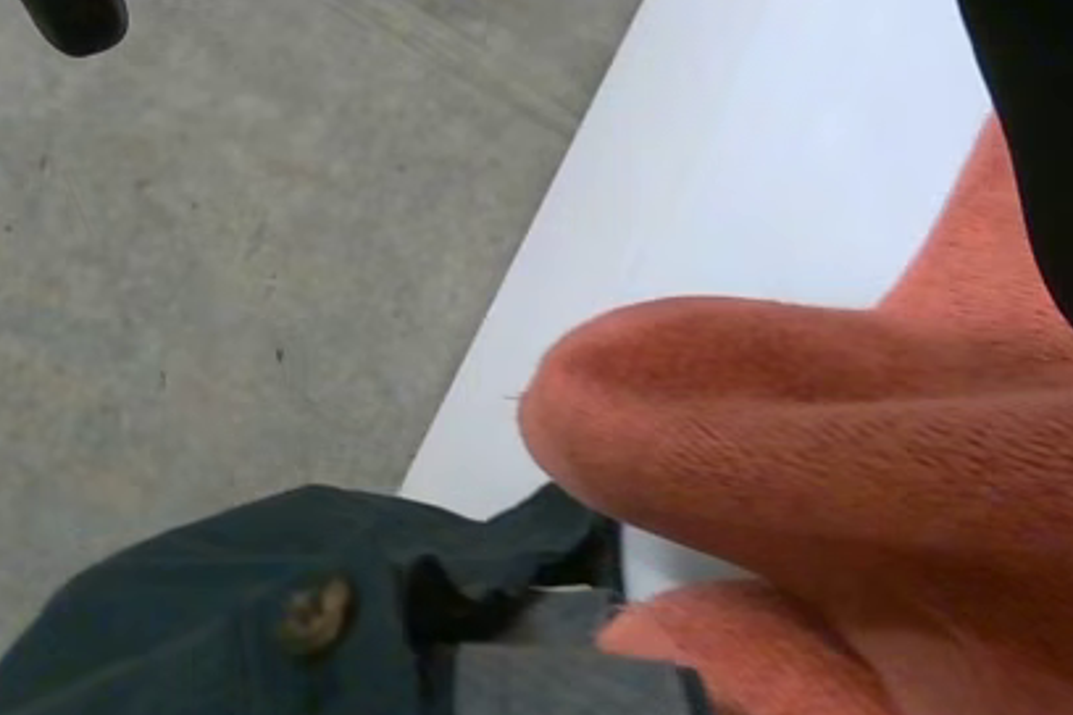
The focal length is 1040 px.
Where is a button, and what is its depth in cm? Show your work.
Pixel: (314, 624)
Edge pixels: (315, 587), (315, 655)
Span in pixels = 655 - 587 = 68 px
Actual span ≈ 1.4 cm
Distance = focal length * actual span / span in pixels = 1040 * 1.4 / 68 = 21.4 cm
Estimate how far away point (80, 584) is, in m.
0.363
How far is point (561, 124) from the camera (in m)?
0.646
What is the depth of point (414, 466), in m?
0.616
